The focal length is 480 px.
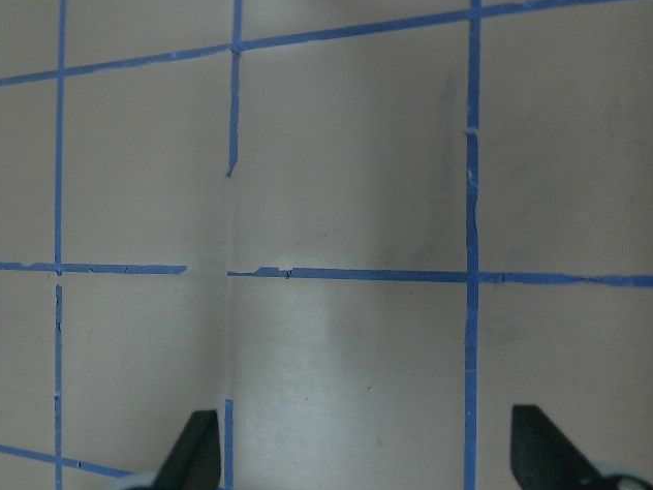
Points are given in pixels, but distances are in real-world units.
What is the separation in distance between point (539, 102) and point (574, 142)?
0.045 meters

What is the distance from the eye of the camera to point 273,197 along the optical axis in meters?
0.495

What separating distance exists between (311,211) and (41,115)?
383 millimetres

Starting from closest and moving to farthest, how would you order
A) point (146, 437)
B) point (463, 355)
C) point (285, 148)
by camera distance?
1. point (463, 355)
2. point (285, 148)
3. point (146, 437)

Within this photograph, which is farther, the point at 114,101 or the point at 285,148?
the point at 114,101

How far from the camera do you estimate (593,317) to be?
0.401 meters

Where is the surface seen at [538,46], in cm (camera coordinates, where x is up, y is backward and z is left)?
(17.2, -41.4, -18.3)

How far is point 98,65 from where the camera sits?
569mm

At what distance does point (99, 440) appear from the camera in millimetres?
570

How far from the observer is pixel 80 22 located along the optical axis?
1.900 ft

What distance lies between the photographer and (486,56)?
428mm

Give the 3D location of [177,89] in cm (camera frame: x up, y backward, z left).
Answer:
(17.3, -53.4, 16.6)

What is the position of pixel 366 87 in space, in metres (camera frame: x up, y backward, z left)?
(0.152, -0.463, -0.038)

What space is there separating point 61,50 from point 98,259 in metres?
0.264

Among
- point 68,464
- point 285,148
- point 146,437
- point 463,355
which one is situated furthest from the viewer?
point 68,464

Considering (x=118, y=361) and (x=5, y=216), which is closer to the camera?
(x=118, y=361)

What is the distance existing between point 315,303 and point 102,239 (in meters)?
0.275

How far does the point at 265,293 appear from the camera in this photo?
0.499 meters

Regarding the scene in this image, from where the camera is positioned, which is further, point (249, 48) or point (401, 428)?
point (249, 48)

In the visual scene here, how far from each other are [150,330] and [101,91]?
0.287 metres

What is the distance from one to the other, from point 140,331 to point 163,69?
11.71 inches

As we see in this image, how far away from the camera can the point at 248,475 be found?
506 mm

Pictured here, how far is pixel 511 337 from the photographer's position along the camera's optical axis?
42.1 centimetres
